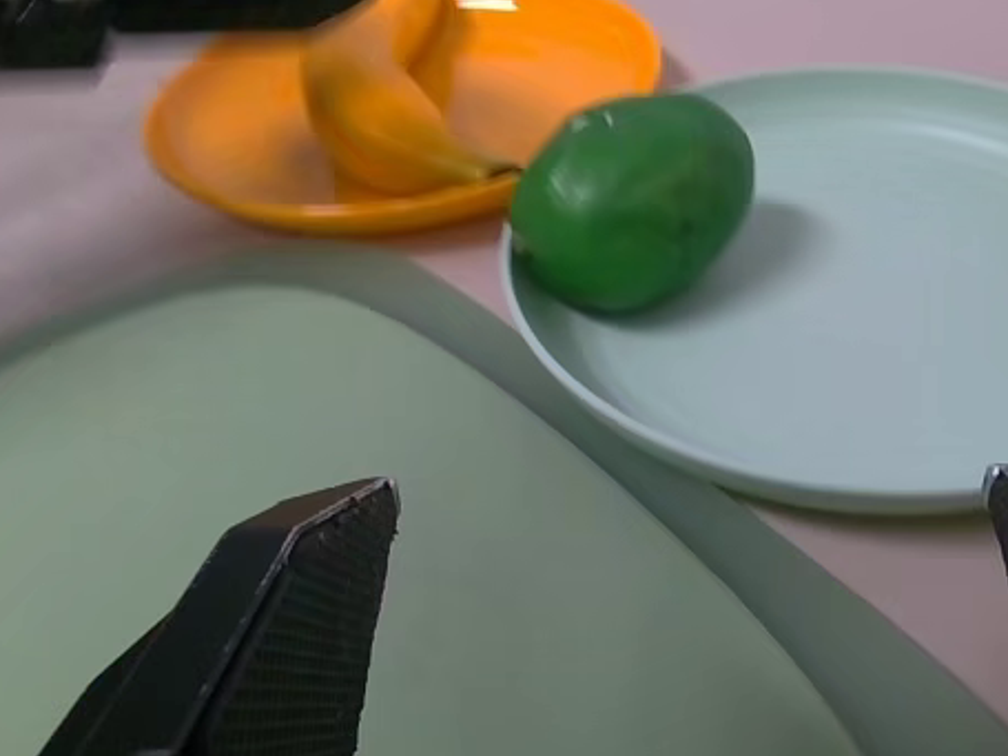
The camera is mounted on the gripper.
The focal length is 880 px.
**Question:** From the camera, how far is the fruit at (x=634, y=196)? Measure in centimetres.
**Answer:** 23.3

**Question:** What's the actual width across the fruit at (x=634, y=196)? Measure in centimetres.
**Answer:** 6.8

